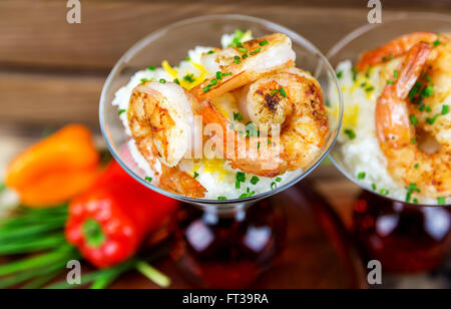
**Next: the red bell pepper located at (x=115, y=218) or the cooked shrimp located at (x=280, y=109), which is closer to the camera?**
cooked shrimp

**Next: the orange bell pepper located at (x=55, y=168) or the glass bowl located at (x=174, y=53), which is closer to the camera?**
glass bowl

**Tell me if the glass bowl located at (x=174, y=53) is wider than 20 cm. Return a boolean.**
false

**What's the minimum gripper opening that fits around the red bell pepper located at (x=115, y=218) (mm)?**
43

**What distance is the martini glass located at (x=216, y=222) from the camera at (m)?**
0.336

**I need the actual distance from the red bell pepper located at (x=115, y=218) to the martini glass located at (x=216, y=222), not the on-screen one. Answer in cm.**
6.4

